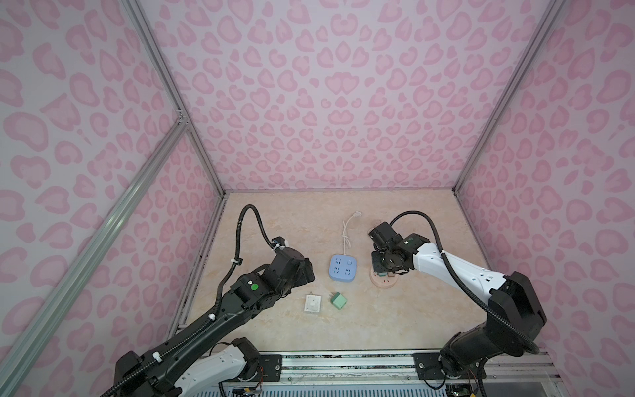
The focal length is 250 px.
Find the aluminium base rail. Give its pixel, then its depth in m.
(360, 370), 0.759 m
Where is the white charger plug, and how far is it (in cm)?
(312, 302), 85.3 cm
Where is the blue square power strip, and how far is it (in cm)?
(343, 267), 93.5 cm
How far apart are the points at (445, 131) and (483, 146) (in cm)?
17.6
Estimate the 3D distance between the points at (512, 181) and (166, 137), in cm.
124.5
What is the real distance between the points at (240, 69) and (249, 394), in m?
1.03
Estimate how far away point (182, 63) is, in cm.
82.6
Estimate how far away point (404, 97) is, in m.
0.93
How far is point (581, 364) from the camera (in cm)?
67.6
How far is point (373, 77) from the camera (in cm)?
87.5
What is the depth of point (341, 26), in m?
0.76
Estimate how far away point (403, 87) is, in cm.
89.5
